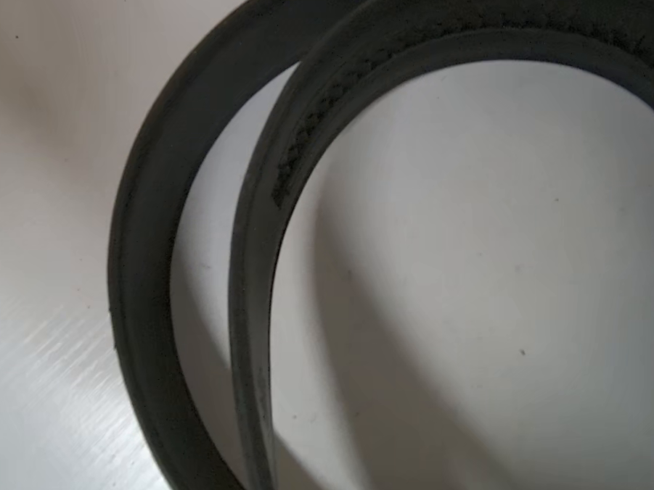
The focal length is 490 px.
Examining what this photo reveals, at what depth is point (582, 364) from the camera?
0.143 m

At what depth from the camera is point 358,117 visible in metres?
0.169

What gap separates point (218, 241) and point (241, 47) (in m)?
0.061

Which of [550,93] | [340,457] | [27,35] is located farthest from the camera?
[27,35]

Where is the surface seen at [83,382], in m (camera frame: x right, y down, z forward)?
(-0.084, 0.044, 0.157)

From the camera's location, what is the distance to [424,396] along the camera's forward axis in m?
0.145

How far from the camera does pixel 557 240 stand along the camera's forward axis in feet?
0.497

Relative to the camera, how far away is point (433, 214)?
0.158 metres

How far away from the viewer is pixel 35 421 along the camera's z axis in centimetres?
15.5

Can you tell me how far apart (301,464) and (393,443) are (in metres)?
0.027

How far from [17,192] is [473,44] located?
17.3 cm

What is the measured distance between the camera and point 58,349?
16.0 centimetres

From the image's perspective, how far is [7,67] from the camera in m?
0.195

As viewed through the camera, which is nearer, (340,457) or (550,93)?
(340,457)

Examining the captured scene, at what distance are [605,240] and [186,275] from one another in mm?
127

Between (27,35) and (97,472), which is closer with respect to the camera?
(97,472)

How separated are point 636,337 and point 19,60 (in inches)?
9.47

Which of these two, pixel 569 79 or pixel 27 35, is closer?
pixel 569 79

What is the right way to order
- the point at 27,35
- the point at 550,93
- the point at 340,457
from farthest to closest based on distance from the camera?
the point at 27,35 → the point at 550,93 → the point at 340,457

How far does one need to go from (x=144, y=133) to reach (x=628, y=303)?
15.3 cm

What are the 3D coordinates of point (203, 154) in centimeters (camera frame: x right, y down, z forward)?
(-4.6, -3.1, 17.4)

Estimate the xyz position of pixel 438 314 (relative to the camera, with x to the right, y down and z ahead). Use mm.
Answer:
(31, 19, 150)

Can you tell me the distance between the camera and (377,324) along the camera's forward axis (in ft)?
0.496
